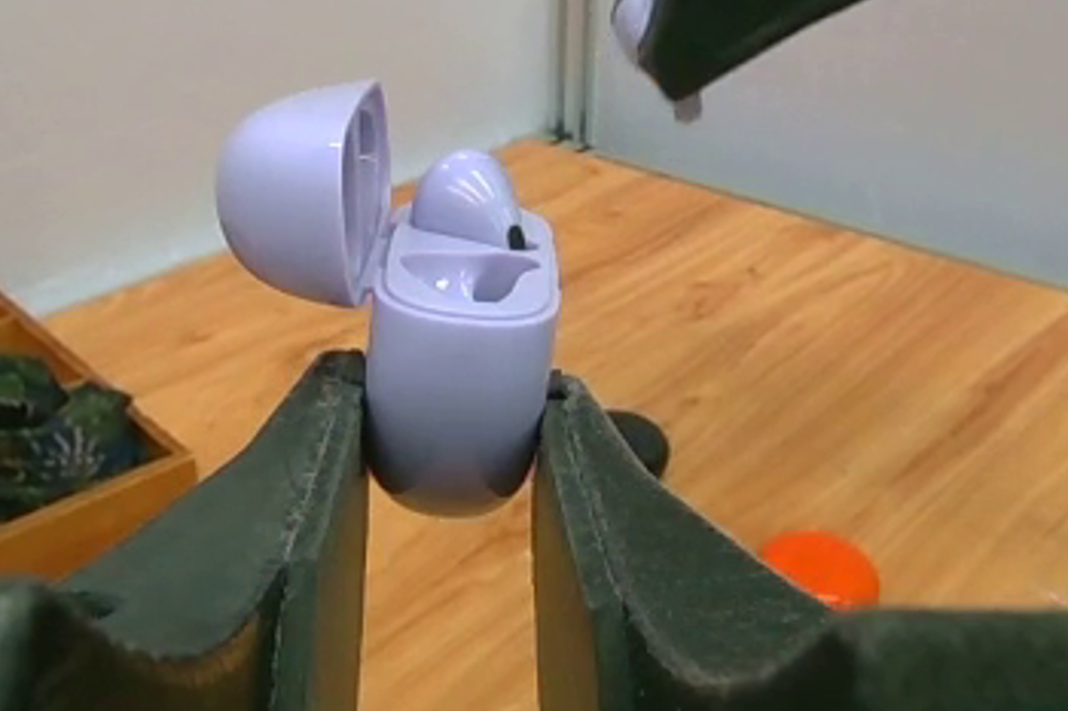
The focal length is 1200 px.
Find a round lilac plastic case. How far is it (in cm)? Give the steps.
Pixel: (456, 270)
Edges: (300, 95), (529, 459)
Apparent span = √((529 - 300)² + (459 - 95)²) = 430 px
Physical span ≈ 4.6 cm
Depth = focal length · physical span / apparent span = 1200 · 4.6 / 430 = 12.8 cm
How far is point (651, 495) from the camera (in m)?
0.099
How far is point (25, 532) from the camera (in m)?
0.446
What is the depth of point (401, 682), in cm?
43.8
